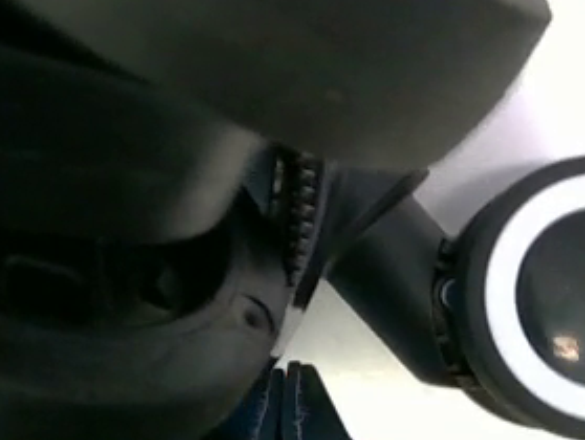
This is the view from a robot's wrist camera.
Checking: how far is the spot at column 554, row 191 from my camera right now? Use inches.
Roughly 6.0 inches
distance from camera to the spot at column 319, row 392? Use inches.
Roughly 5.0 inches
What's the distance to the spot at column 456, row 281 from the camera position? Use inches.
Roughly 6.1 inches
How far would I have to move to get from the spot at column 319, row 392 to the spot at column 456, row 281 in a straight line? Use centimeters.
Roughly 4.1 centimeters
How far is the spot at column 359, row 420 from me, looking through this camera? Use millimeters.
Roughly 215 millimeters
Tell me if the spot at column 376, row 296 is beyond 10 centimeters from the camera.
Yep
